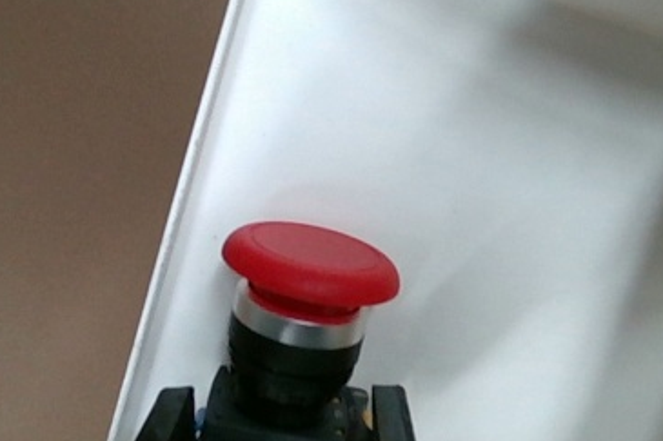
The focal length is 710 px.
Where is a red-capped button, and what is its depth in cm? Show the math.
Pixel: (300, 264)
Edges: (231, 268), (395, 268)
Size in the image = 395 − 231 = 164 px
Actual size ≈ 3.5 cm
Distance = focal length × actual size ÷ size in the image = 710 × 3.5 ÷ 164 = 15.2 cm
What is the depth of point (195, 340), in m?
0.165
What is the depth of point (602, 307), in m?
0.175
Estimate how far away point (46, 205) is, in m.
0.316
